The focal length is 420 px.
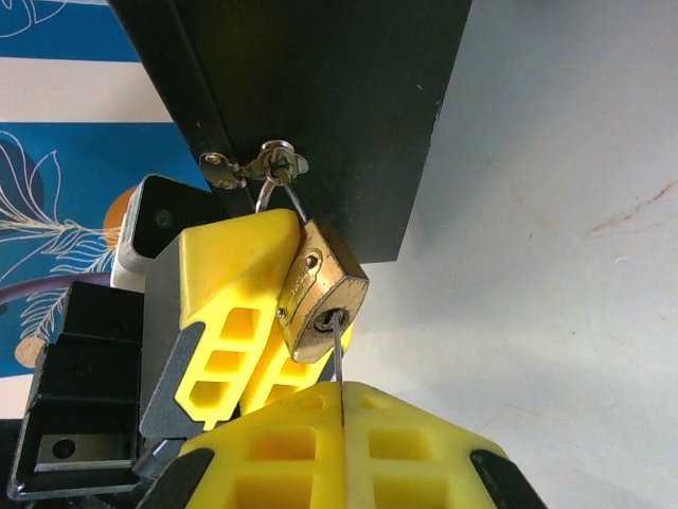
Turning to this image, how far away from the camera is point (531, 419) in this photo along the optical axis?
170 millimetres

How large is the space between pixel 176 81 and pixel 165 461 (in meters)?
0.111

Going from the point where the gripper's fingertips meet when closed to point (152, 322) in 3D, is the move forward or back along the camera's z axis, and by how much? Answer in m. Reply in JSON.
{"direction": "forward", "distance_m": 0.033}

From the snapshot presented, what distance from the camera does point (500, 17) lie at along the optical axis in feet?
0.558

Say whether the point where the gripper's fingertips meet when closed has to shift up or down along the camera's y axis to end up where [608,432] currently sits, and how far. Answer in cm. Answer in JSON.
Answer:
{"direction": "down", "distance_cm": 2.4}

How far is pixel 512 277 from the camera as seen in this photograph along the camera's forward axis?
0.175 metres

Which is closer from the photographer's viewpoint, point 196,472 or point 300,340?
point 196,472

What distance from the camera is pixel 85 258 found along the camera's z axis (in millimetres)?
695

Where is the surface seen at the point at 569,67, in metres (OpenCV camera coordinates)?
(0.079, -0.062, 0.138)

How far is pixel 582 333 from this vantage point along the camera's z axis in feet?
0.464

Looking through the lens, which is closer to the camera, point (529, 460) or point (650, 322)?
point (650, 322)

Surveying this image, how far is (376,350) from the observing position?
1.145ft

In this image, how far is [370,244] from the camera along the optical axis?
0.736 ft

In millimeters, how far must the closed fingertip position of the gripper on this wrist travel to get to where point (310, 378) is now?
39

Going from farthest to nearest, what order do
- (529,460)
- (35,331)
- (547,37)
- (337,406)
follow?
(35,331), (529,460), (547,37), (337,406)

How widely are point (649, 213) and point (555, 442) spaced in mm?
93

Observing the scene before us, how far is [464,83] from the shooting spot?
0.648 ft

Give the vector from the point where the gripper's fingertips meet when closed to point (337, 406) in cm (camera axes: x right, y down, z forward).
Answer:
(-0.1, -0.5, -1.5)

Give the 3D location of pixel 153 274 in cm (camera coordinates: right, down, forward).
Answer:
(-6.2, 0.7, 14.0)

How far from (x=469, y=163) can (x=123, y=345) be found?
0.167 meters

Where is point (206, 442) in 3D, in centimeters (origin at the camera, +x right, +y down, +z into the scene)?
(-2.1, 3.1, 6.6)

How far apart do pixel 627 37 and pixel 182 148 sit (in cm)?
73.4

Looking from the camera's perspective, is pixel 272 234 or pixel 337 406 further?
pixel 272 234

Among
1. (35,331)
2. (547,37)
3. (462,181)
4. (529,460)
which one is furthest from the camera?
(35,331)

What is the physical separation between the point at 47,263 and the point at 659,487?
2.629 ft

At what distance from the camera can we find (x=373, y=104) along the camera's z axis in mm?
134

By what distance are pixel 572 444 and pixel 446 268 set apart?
10.3 centimetres
